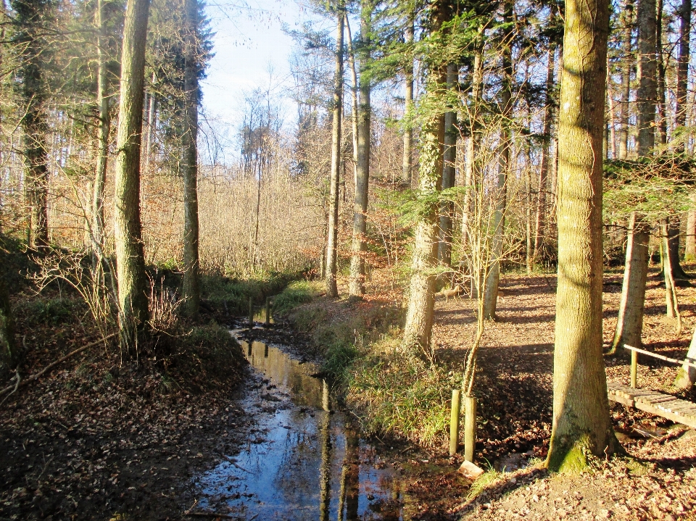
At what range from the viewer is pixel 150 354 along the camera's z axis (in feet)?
27.1

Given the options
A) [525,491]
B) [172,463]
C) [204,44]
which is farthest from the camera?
[204,44]

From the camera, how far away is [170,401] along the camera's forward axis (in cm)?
786

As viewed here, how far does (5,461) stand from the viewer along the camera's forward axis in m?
5.76

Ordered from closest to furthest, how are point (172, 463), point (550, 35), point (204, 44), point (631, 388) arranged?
point (172, 463) < point (631, 388) < point (550, 35) < point (204, 44)

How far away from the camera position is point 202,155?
1878 cm

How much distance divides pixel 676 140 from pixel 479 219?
4.79 m

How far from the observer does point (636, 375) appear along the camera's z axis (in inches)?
324

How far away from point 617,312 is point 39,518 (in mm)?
14410

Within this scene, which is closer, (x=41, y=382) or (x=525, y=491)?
(x=525, y=491)

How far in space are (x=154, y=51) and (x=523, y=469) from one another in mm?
13620

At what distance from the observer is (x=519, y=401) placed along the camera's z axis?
845 cm

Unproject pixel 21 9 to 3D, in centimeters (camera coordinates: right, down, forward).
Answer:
(-1117, -861, 1570)

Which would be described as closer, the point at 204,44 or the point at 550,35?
the point at 550,35

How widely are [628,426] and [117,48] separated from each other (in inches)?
540

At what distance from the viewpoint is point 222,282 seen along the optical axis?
21.5m

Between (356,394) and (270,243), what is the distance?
16396 mm

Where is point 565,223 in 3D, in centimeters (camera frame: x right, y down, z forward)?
(249, -42, 524)

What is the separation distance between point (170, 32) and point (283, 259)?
14.0 meters

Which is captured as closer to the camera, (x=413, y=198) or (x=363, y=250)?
(x=413, y=198)

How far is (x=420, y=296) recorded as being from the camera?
8906 mm

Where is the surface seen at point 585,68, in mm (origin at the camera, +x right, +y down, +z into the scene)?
(2631, -2129, 5086)

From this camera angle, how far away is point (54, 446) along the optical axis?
6238 mm
